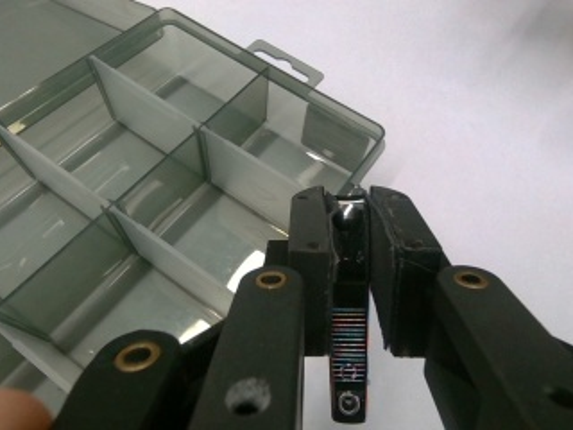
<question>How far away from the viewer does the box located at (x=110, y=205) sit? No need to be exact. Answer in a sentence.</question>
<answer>From where the picture was taken, the box located at (x=110, y=205) is about 142 mm away.</answer>
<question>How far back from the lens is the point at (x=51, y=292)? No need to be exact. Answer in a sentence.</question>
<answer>Along the camera's viewing axis, the point at (x=51, y=292) is 141 mm out.</answer>
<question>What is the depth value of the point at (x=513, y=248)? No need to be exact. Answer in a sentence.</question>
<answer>From where the picture was taken, the point at (x=513, y=248) is about 194 mm away.</answer>
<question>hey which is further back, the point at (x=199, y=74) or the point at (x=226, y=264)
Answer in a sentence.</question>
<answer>Of the point at (x=199, y=74) and the point at (x=226, y=264), the one farther from the camera is the point at (x=199, y=74).</answer>
